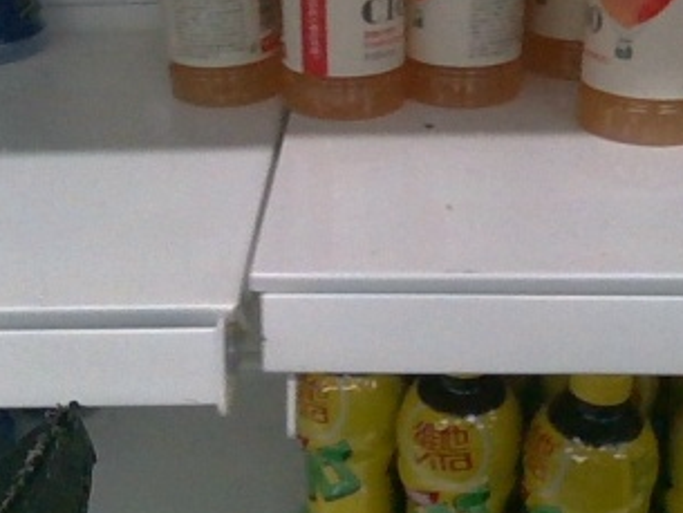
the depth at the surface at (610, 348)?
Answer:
31.5cm
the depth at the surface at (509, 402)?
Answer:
46.8cm
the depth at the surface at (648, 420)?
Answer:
46.0cm
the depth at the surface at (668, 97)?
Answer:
39.5cm
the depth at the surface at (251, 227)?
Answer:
36.8cm
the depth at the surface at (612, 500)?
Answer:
44.3cm
